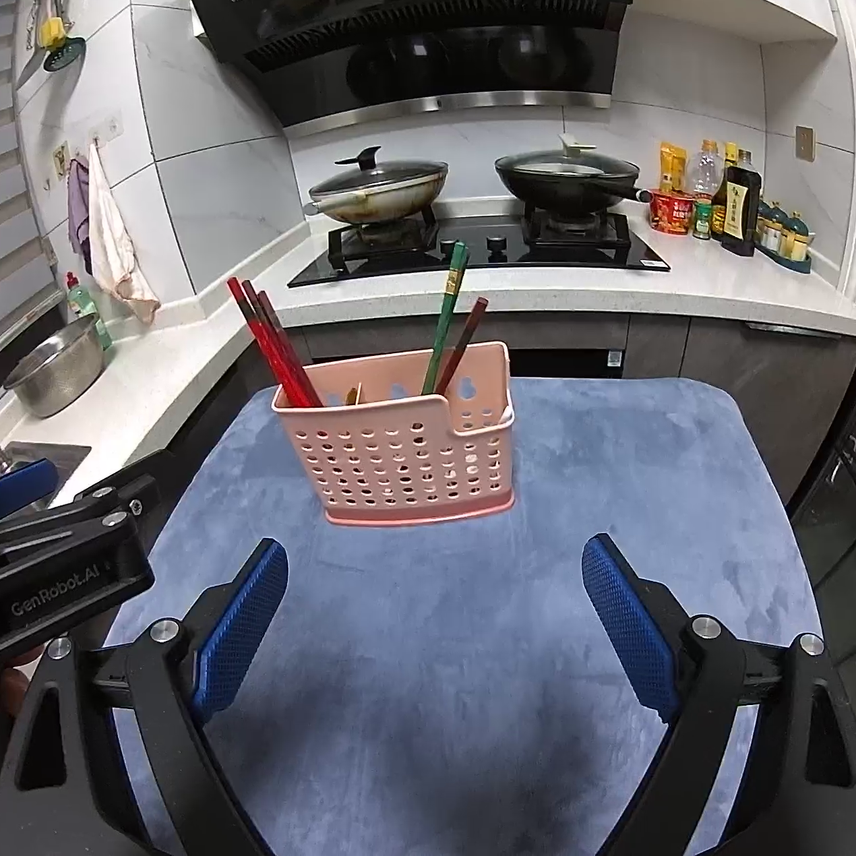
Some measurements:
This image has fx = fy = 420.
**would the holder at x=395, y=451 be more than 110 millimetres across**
Yes.

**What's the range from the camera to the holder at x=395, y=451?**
32.9 centimetres.

